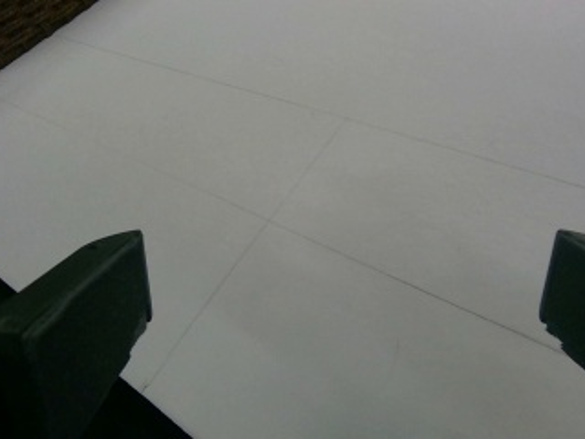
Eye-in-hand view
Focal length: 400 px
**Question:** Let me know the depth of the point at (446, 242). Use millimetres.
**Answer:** 204 millimetres

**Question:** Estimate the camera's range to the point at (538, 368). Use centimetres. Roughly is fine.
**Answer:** 16 centimetres

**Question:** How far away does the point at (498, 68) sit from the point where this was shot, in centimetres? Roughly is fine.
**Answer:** 27 centimetres

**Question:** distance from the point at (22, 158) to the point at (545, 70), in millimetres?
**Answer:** 387 millimetres

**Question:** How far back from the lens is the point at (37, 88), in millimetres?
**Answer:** 368 millimetres

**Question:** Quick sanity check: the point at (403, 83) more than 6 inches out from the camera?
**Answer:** yes

